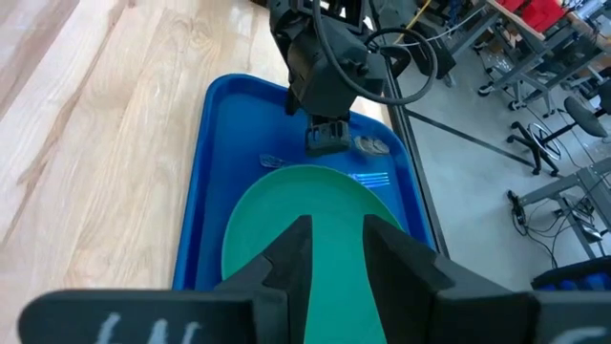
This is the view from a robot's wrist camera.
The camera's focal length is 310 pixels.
the blue tray located at (199, 200) lateral offset: Left: 127 mm
the spoon located at (371, 144) left/right of gripper: Right
L/R of the green plate located at (285, 206) w.r.t. gripper: Left
